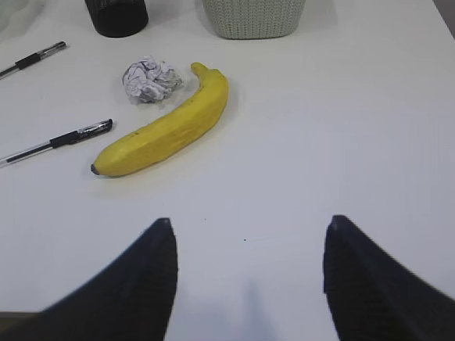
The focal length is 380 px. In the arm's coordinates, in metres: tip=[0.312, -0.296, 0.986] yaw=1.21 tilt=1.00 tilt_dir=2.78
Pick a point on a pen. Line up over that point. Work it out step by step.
Pen: at (84, 134)
Going straight down, the gripper lands at: (244, 330)
Gap right in the image ~ -0.178 m
Gap up in the image ~ 0.205 m
Image right, in the arm's axes = (cos(yaw), sin(yaw)) = (cos(1.21), sin(1.21)) = (0.353, 0.936)
Image up, in the arm's axes = (-sin(yaw), cos(yaw)) = (-0.936, 0.353)
Move = gap right * image right + gap up * image up = -0.178 * (0.353, 0.936) + 0.205 * (-0.936, 0.353) = (-0.255, -0.094) m
Target = tip + move = (0.312, -0.296) + (-0.255, -0.094) = (0.057, -0.390) m
Distance to move = sqrt((-0.255)**2 + (-0.094)**2) = 0.272 m
Lined up before moving (within 0.02 m)? 0.272 >= 0.02, so no
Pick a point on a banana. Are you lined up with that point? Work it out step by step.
Banana: at (159, 140)
Going straight down, the gripper lands at: (244, 330)
Gap right in the image ~ -0.087 m
Gap up in the image ~ 0.176 m
Image right, in the arm's axes = (cos(yaw), sin(yaw)) = (cos(1.21), sin(1.21)) = (0.353, 0.936)
Image up, in the arm's axes = (-sin(yaw), cos(yaw)) = (-0.936, 0.353)
Move = gap right * image right + gap up * image up = -0.087 * (0.353, 0.936) + 0.176 * (-0.936, 0.353) = (-0.195, -0.019) m
Target = tip + move = (0.312, -0.296) + (-0.195, -0.019) = (0.117, -0.315) m
Distance to move = sqrt((-0.195)**2 + (-0.019)**2) = 0.196 m
Lined up (within 0.02 m)? 0.196 >= 0.02, so no
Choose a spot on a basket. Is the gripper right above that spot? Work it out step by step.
Basket: at (247, 5)
Going straight down, the gripper lands at: (244, 330)
Gap right in the image ~ 0.006 m
Gap up in the image ~ 0.377 m
Image right, in the arm's axes = (cos(yaw), sin(yaw)) = (cos(1.21), sin(1.21)) = (0.353, 0.936)
Image up, in the arm's axes = (-sin(yaw), cos(yaw)) = (-0.936, 0.353)
Move = gap right * image right + gap up * image up = 0.006 * (0.353, 0.936) + 0.377 * (-0.936, 0.353) = (-0.351, 0.139) m
Target = tip + move = (0.312, -0.296) + (-0.351, 0.139) = (-0.039, -0.157) m
Distance to move = sqrt((-0.351)**2 + 0.139**2) = 0.378 m
Lined up (within 0.02 m)? 0.378 >= 0.02, so no
